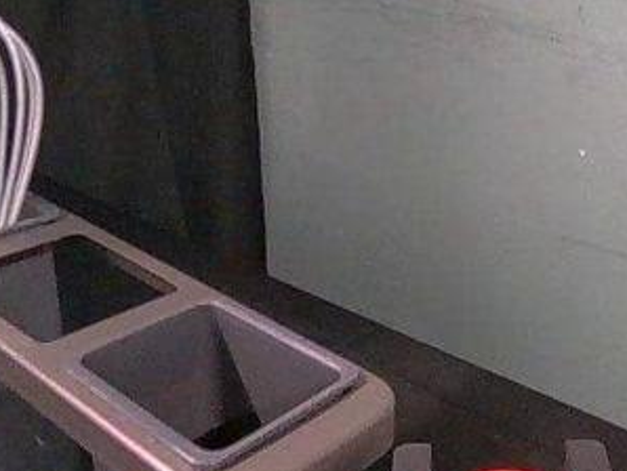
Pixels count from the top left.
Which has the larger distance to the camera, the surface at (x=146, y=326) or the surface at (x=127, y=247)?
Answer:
The surface at (x=127, y=247)
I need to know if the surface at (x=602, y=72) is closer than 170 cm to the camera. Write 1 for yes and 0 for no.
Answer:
1
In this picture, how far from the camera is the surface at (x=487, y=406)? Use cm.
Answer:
47.0 cm
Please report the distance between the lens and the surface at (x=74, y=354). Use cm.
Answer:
23.7 cm
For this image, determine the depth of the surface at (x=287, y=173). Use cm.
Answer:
104.3 cm
